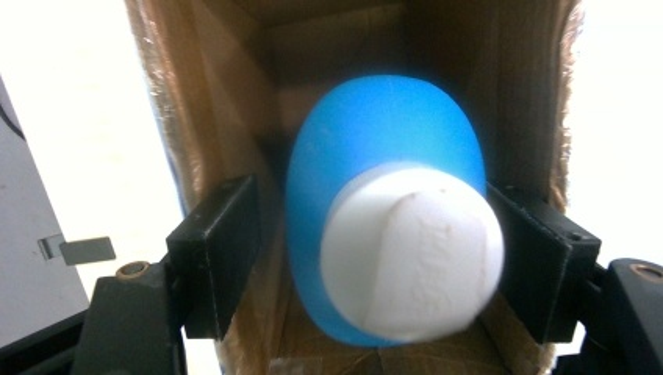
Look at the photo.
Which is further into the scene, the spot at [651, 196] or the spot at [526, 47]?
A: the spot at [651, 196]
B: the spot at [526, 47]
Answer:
A: the spot at [651, 196]
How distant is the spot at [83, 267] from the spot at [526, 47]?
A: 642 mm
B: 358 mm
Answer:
B: 358 mm
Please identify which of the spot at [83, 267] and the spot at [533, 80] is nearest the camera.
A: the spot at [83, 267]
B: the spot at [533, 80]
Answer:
B: the spot at [533, 80]
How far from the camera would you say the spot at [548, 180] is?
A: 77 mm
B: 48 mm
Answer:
A: 77 mm
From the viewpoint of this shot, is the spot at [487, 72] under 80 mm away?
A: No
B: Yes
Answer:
A: No
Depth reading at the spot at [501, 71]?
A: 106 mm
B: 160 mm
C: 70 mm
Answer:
A: 106 mm
